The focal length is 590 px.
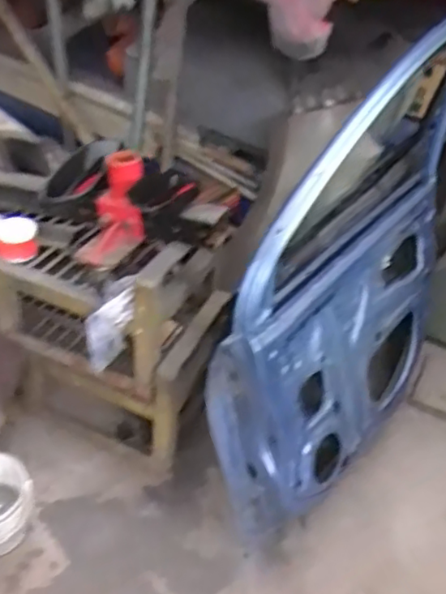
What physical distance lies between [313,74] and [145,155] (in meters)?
0.652

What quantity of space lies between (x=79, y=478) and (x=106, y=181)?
0.816 m

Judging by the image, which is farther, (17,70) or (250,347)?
(17,70)

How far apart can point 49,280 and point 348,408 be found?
2.729 feet

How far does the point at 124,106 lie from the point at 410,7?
0.906 meters

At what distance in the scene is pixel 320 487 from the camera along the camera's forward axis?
147.5cm

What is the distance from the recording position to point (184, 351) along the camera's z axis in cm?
149.2

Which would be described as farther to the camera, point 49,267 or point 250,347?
point 49,267

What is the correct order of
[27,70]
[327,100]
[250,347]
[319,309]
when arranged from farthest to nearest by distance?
[27,70]
[327,100]
[319,309]
[250,347]

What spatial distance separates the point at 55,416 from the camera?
1.638m

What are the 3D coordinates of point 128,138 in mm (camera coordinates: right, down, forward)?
(-329, -550, 2067)

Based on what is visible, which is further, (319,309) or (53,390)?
(53,390)

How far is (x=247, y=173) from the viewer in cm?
200.8

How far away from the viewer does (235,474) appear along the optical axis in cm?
142.4

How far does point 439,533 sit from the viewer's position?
1.579 m

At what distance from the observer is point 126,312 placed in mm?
1373

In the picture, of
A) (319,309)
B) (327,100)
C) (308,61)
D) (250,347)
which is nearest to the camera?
(250,347)

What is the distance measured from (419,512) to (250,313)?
818 millimetres

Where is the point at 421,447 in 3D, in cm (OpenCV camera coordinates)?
(57.7, 44.2, 176.6)

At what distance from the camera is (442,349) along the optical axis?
2.176 m

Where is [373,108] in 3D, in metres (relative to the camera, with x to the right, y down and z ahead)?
(0.303, -0.382, 1.249)

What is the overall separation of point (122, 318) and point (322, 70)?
0.978 m

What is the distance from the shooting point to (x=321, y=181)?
1234 millimetres
